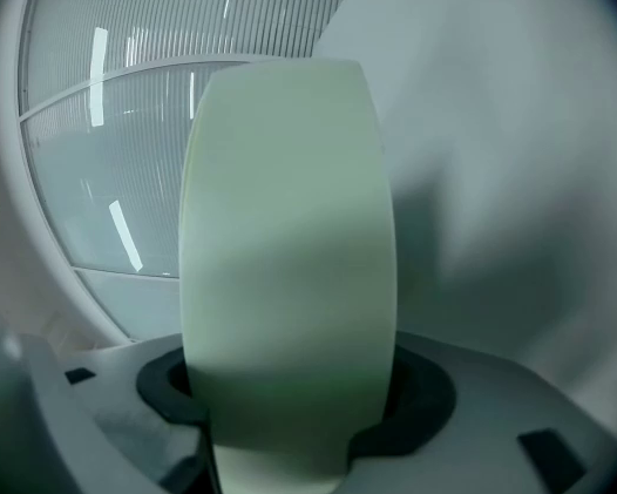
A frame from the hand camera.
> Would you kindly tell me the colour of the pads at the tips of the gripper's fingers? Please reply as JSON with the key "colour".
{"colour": "black"}
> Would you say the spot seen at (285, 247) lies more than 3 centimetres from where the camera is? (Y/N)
Y
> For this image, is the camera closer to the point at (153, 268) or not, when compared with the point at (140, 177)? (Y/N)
N
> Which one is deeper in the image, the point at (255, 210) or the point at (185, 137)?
the point at (185, 137)
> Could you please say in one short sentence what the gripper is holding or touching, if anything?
The gripper is holding a smooth, pale green object with slightly curved sides.
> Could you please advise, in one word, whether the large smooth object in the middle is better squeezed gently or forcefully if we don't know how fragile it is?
Gently
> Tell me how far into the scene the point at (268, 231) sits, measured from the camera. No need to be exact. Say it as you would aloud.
six centimetres
